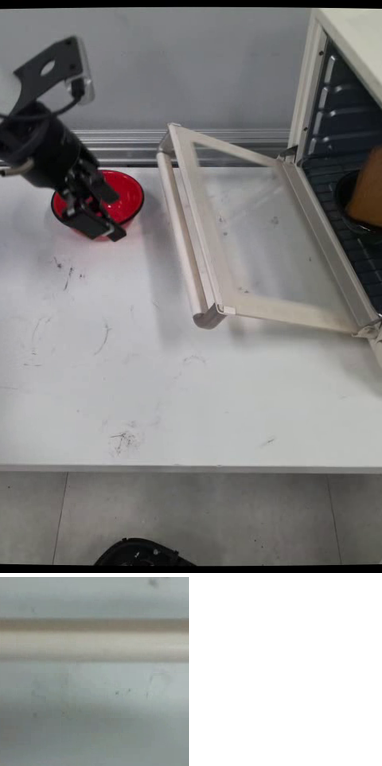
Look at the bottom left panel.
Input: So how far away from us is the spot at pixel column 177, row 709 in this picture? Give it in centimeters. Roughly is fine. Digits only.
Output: 40
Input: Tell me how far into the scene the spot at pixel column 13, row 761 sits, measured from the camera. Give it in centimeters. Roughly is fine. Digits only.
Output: 39
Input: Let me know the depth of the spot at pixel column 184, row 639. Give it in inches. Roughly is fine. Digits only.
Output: 10
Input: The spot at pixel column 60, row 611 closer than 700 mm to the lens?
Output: Yes
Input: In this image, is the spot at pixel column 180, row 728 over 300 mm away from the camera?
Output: Yes
